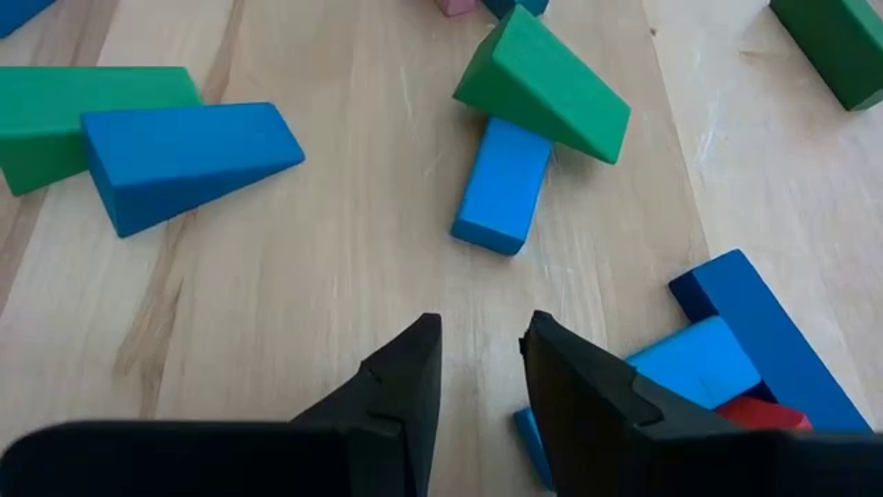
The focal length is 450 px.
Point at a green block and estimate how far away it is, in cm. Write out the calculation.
Location: (529, 82)
Opposite edges: (533, 132), (567, 50)
Apparent span = sqrt((567 - 533)^2 + (132 - 50)^2) = 89 px
Actual span ≈ 3.2 cm
Distance = focal length * actual span / apparent span = 450 * 3.2 / 89 = 16.2 cm
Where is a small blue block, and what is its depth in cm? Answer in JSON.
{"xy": [722, 289], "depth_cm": 15.0}
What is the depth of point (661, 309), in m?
0.160
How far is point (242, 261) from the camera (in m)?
0.145
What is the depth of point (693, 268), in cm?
15.3
